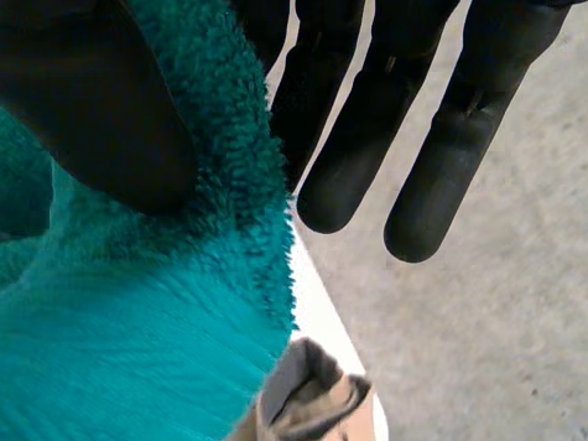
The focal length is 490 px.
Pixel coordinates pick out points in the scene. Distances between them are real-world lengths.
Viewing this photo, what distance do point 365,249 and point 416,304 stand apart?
10.4cm

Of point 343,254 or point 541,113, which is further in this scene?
point 343,254

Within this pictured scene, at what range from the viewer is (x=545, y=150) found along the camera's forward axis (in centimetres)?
60.1

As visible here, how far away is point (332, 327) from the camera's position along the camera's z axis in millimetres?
704

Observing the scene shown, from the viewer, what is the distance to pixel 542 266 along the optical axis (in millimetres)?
623

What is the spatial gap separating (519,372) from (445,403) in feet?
0.368

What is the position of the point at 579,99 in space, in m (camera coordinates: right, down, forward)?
(0.325, -0.137, 0.580)

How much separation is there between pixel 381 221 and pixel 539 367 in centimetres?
27.9

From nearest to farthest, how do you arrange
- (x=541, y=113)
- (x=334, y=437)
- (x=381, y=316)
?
(x=334, y=437)
(x=541, y=113)
(x=381, y=316)

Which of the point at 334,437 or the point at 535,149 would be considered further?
the point at 535,149

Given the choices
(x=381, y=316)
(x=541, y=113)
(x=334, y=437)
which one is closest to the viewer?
(x=334, y=437)

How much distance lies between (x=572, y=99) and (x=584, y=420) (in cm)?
40.3

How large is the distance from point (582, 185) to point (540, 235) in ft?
0.243

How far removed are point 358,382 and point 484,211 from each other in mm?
339

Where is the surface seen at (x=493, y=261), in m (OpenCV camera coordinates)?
(0.257, 0.054, 0.644)

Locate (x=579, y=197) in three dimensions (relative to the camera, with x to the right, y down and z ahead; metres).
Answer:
(0.337, -0.026, 0.596)

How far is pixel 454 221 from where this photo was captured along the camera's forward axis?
0.654 m

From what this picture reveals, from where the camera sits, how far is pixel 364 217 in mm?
700

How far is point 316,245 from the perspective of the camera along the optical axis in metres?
0.735

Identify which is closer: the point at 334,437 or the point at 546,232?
the point at 334,437

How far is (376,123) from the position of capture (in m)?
0.142

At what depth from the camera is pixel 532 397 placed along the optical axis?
0.654 meters

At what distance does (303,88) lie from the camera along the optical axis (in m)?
0.144
